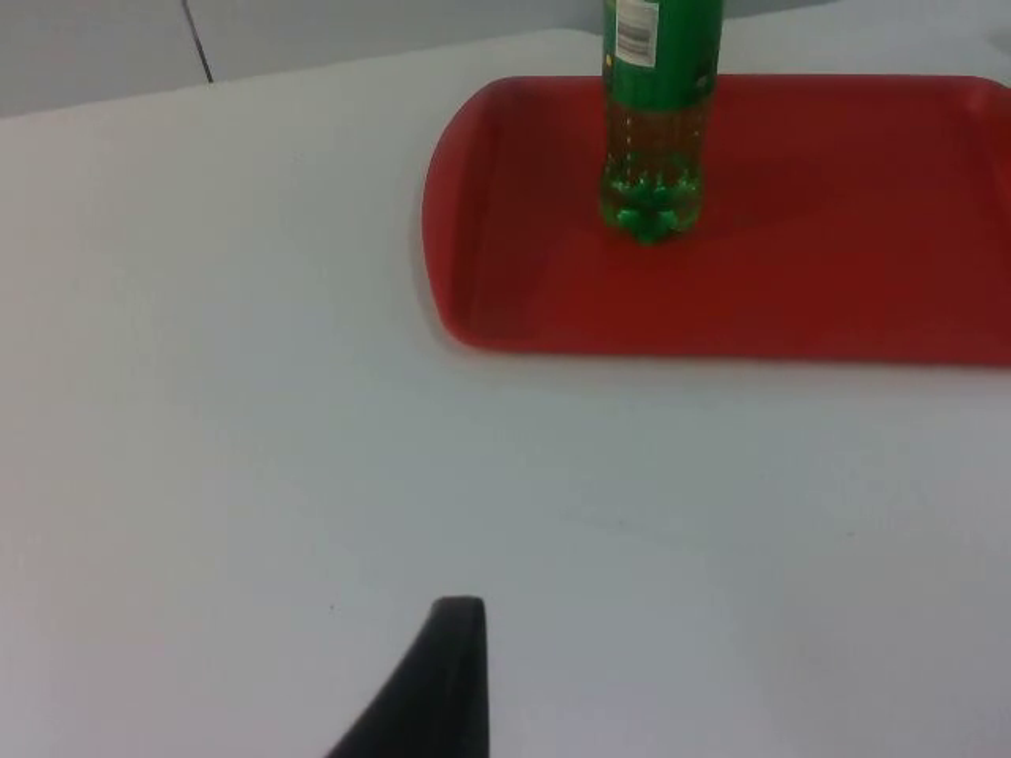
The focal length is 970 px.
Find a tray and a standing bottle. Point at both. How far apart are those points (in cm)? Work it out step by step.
Tray: at (789, 299), depth ≈ 54.2 cm
Standing bottle: at (653, 144), depth ≈ 52.9 cm
Difference in the image plane ≈ 11.4 cm
Depth difference = 54.2 - 52.9 = 1.3 cm
Total distance = √(difference in the image plane² + depth difference²) = √(11.4² + 1.3²) = 11.5 cm
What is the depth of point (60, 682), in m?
0.420
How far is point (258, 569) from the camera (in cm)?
45.1
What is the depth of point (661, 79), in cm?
49.2
